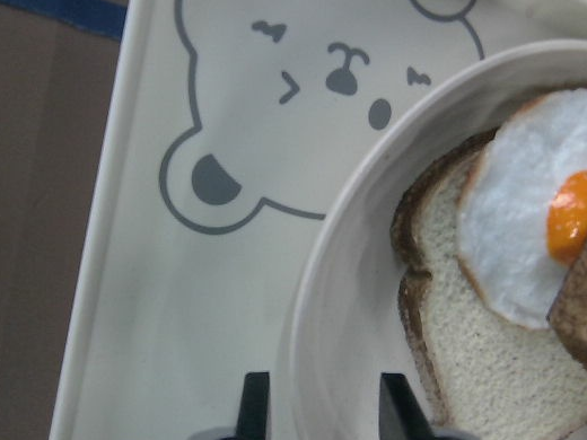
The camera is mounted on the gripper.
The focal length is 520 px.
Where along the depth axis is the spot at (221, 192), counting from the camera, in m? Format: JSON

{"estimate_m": 0.172}

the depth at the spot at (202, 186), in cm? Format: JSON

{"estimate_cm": 16.9}

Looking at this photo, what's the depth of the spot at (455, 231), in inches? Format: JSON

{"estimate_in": 7.4}

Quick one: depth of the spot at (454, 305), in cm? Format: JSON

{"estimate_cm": 20.0}

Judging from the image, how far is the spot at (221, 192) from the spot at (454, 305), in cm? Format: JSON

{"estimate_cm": 9.8}

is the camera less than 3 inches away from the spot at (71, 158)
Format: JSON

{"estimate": false}

